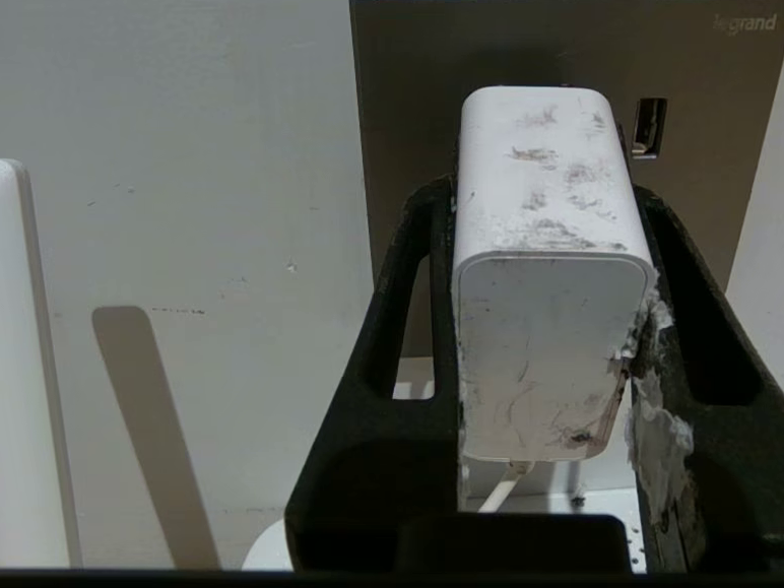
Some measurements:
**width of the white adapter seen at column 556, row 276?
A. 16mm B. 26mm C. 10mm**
B. 26mm

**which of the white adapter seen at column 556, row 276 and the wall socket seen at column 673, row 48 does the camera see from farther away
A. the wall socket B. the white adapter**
A. the wall socket

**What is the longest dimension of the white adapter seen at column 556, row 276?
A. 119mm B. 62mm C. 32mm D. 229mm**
B. 62mm

